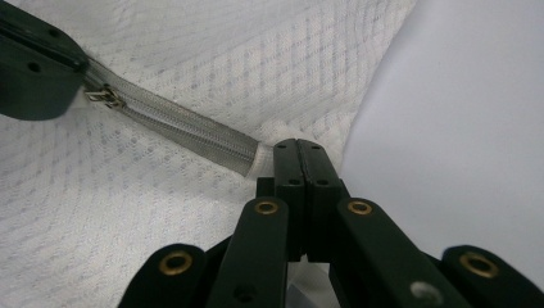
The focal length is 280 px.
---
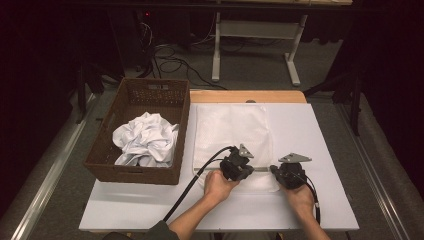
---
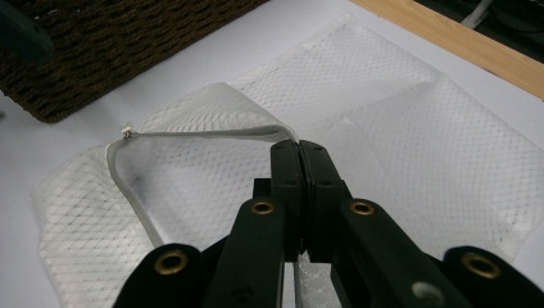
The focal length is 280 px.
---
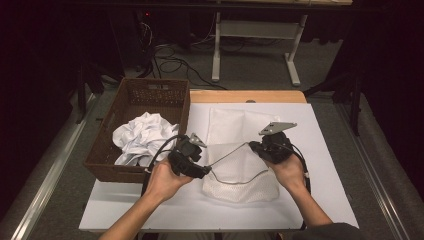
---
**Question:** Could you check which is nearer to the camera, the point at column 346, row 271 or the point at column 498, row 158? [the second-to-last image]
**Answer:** point at column 346, row 271

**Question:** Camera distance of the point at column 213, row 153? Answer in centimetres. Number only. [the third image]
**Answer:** 24.5

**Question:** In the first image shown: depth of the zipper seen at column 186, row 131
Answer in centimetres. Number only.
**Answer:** 10.5

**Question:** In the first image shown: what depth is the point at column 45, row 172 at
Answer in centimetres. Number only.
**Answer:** 10.3

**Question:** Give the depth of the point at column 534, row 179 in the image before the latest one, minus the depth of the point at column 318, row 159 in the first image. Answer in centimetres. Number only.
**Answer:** 17.0

